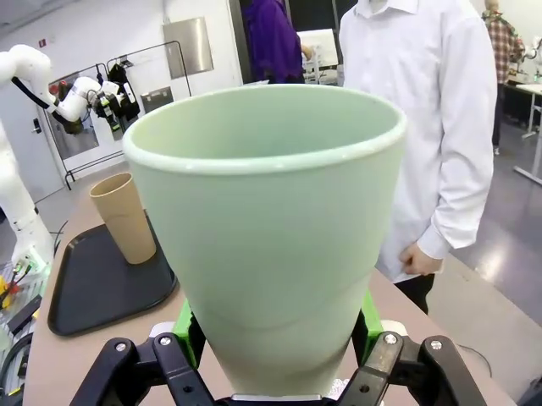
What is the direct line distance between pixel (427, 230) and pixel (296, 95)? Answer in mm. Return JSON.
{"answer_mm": 628}
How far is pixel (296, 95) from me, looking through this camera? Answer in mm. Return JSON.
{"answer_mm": 108}
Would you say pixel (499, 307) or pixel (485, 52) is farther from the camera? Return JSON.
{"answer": "pixel (499, 307)"}
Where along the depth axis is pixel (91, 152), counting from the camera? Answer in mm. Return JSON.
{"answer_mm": 3539}
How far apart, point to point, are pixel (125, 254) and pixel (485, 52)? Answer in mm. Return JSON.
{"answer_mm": 765}
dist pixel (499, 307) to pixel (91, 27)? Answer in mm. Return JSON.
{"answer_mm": 4935}
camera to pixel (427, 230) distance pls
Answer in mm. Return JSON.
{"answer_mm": 633}
